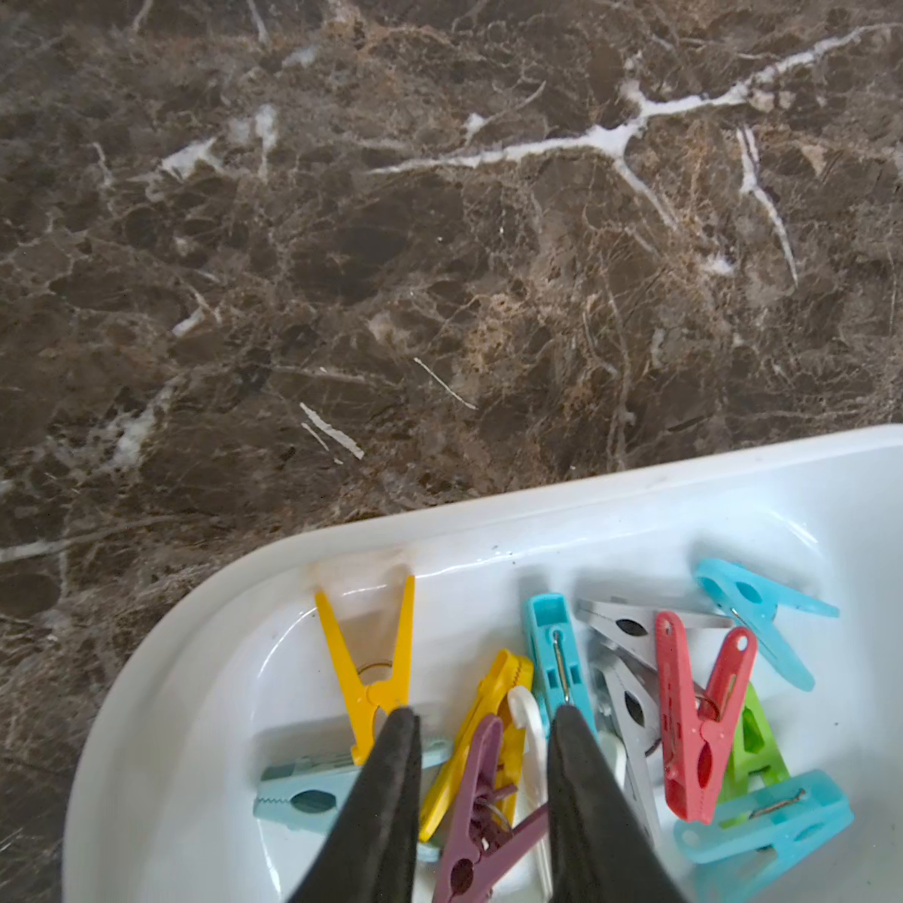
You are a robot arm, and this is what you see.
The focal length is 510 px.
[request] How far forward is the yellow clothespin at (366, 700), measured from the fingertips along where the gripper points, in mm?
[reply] 34
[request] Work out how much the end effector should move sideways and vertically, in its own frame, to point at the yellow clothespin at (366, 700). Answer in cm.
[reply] left: 3.2, down: 3.3
